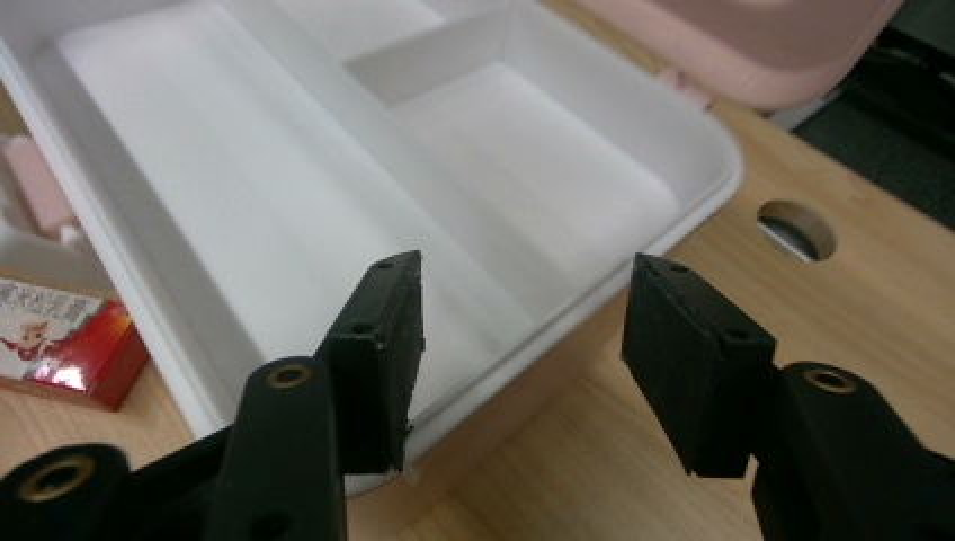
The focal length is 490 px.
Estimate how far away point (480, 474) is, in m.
0.21
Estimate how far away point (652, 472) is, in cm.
21.7
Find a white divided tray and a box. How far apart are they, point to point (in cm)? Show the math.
White divided tray: at (287, 140), depth ≈ 16.3 cm
Box: at (75, 355), depth ≈ 19.8 cm
Offset in the image plane ≈ 12.7 cm
Depth offset = 19.8 - 16.3 = 3.5 cm
Distance = √(offset in the image plane² + depth offset²) = √(12.7² + 3.5²) = 13.2 cm
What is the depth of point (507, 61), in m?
0.20
